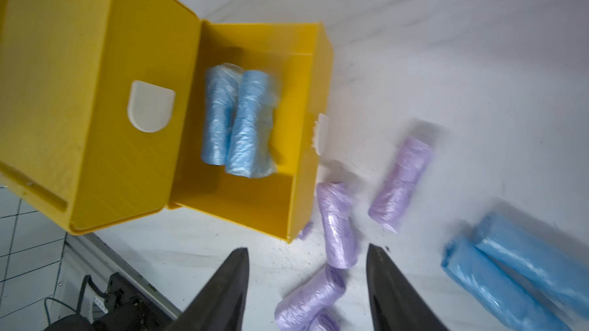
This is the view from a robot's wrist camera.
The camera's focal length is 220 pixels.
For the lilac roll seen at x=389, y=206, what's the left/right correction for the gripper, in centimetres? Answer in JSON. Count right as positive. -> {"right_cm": 9.4}
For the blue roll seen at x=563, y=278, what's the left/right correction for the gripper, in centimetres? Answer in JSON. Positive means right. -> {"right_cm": 23.3}
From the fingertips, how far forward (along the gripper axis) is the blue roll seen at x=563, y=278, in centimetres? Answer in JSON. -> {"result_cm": 6.4}
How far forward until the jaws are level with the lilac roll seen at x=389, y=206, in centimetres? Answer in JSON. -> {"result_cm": 13.4}
